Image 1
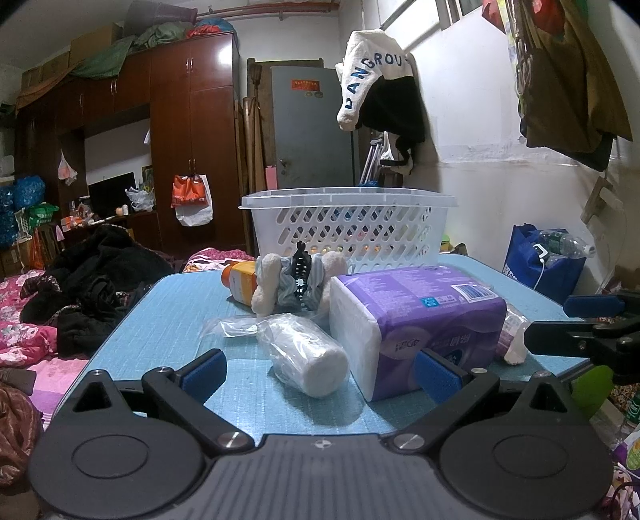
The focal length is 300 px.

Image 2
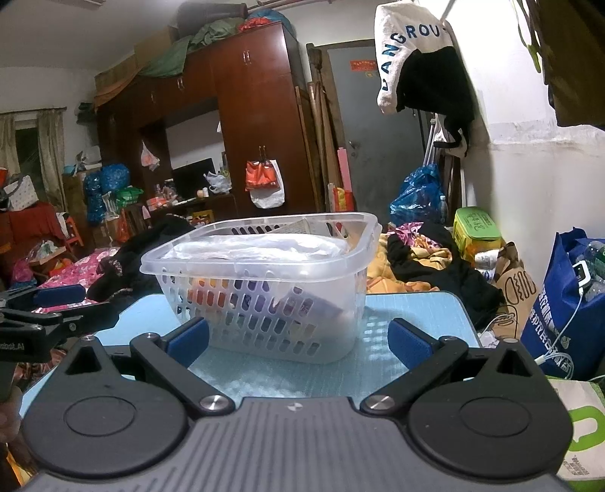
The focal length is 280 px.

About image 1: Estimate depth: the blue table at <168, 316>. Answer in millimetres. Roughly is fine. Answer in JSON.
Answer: {"value_mm": 340}
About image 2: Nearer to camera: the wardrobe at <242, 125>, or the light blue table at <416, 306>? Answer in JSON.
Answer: {"value": "light blue table"}
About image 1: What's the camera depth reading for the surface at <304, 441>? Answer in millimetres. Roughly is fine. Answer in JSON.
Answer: {"value_mm": 61}
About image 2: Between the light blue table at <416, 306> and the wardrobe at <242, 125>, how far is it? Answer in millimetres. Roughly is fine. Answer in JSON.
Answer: {"value_mm": 2483}
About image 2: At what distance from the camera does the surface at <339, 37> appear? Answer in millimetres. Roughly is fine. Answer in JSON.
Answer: {"value_mm": 2317}
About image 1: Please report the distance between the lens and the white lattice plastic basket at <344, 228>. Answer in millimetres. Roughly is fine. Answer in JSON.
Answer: {"value_mm": 362}
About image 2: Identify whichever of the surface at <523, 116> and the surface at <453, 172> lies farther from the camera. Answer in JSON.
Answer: {"value": "surface at <453, 172>"}
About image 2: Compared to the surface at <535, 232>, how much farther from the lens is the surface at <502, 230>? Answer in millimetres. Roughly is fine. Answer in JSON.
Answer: {"value_mm": 266}
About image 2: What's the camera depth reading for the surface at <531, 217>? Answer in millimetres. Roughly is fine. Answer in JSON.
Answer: {"value_mm": 689}
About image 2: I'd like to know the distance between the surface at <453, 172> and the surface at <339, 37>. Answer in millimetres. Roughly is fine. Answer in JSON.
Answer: {"value_mm": 2079}
